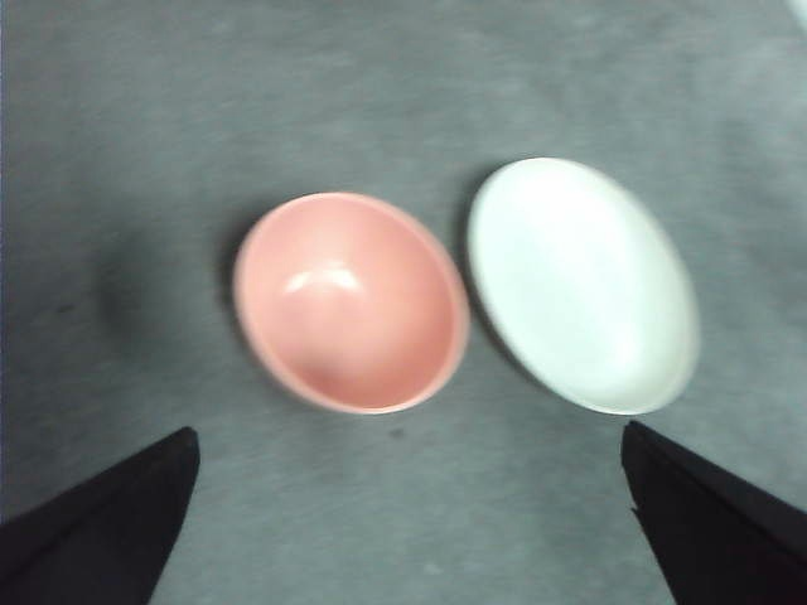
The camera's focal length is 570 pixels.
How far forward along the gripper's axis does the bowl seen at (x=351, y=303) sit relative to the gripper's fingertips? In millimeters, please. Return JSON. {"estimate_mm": 217}
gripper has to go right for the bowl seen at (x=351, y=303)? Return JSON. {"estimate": false}
